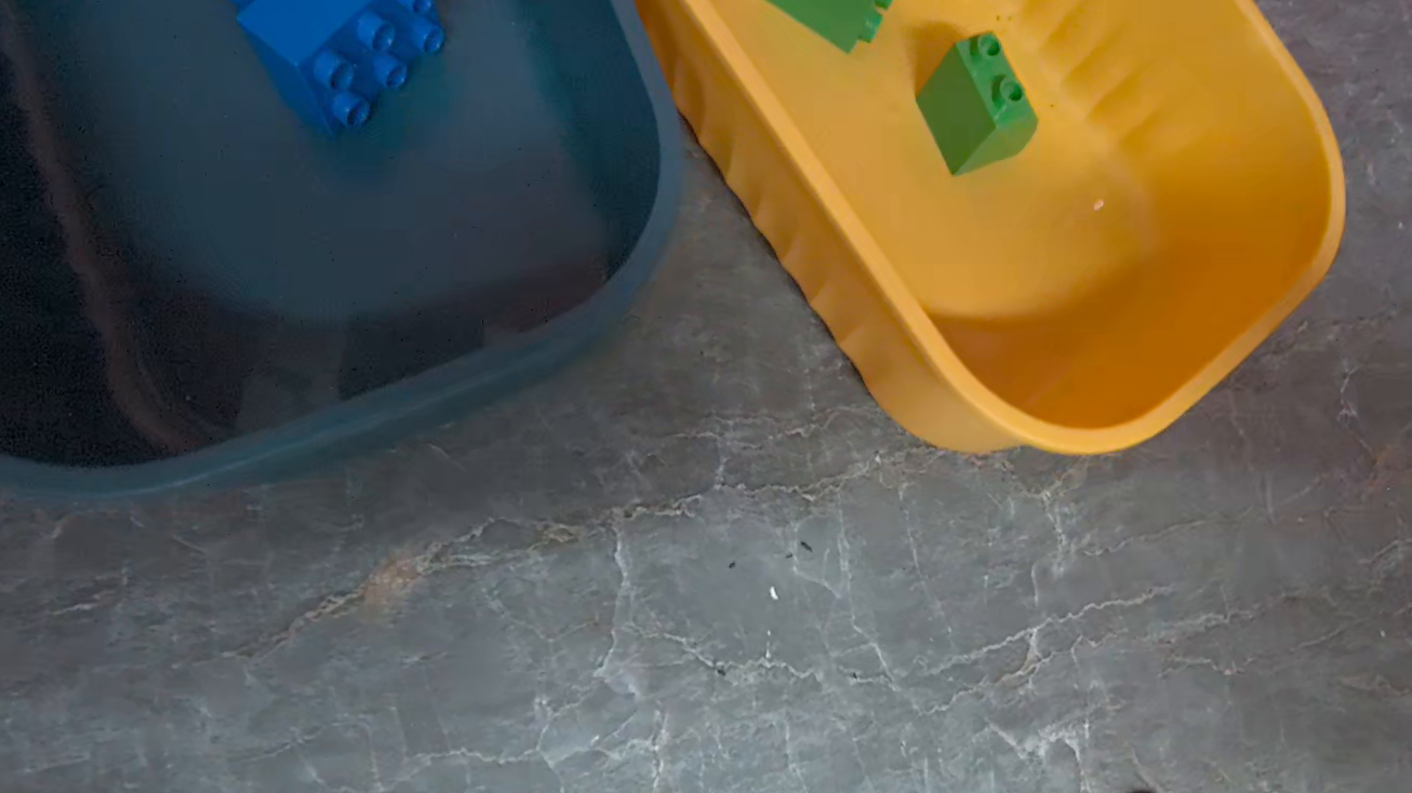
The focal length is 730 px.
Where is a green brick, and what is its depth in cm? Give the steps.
Position in the image: (973, 106)
Edges: (929, 127), (1018, 82)
Span in the image = √((1018 - 929)² + (127 - 82)²) = 100 px
Real span ≈ 3.2 cm
Depth = focal length · real span / span in the image = 730 · 3.2 / 100 = 23.4 cm
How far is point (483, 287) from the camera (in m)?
0.219
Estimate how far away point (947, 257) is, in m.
0.259
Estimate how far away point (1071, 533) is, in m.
0.252
